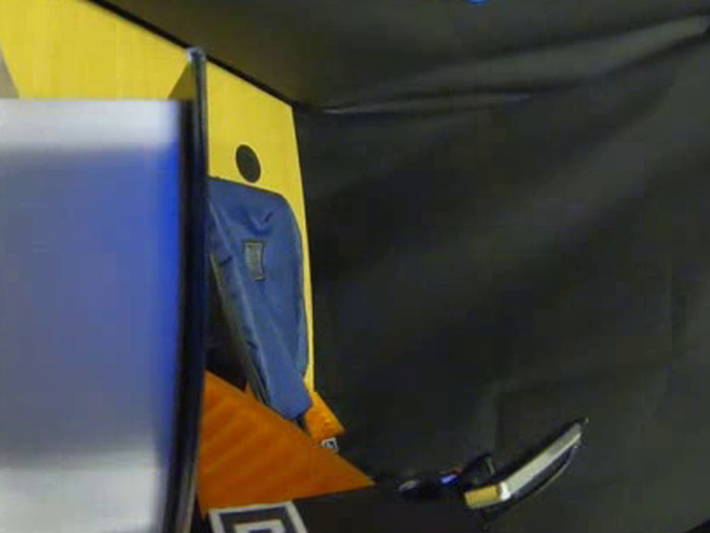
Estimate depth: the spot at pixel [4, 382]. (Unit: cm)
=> 8.1
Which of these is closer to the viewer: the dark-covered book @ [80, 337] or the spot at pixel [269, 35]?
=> dark-covered book @ [80, 337]
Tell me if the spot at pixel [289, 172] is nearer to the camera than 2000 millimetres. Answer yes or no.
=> Yes.
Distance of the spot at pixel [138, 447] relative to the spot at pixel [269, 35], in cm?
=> 66.1
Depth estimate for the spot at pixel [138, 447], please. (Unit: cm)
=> 9.1
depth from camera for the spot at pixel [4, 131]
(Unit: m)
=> 0.077
